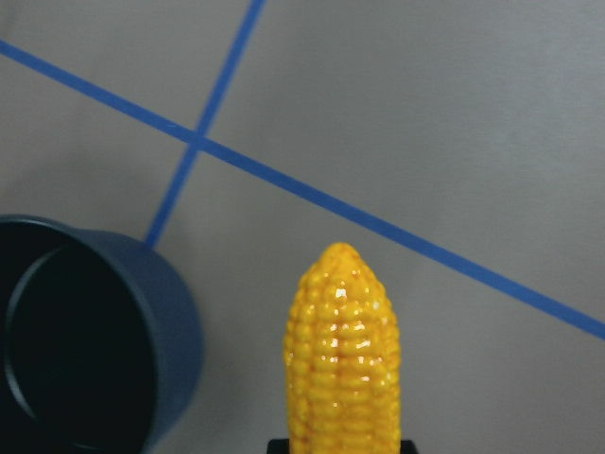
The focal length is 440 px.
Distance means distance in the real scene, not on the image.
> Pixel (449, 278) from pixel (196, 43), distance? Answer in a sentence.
They're about 24.9 centimetres apart.
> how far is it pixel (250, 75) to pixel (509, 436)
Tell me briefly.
Just about 30.5 centimetres.
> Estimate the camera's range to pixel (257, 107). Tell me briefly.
31.7 centimetres or so.
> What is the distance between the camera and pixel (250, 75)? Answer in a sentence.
I'd estimate 31.9 centimetres.
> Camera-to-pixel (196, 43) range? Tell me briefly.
Approximately 32.5 centimetres.
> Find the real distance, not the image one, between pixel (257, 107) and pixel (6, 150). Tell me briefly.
Straight line: 20.2 centimetres.
